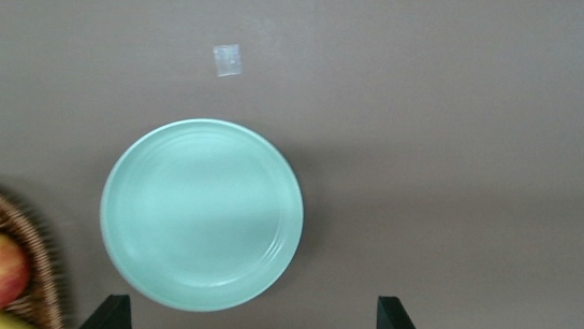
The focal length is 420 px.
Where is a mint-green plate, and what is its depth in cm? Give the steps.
Position in the image: (203, 213)
Edge pixels: (101, 215), (302, 215)
Size in pixels = 302 - 101 = 201 px
True size ≈ 19.8 cm
Distance = focal length × true size / size in pixels = 420 × 19.8 / 201 = 41.4 cm
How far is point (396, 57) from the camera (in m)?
0.43
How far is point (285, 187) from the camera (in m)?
0.42
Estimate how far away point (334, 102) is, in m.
0.43
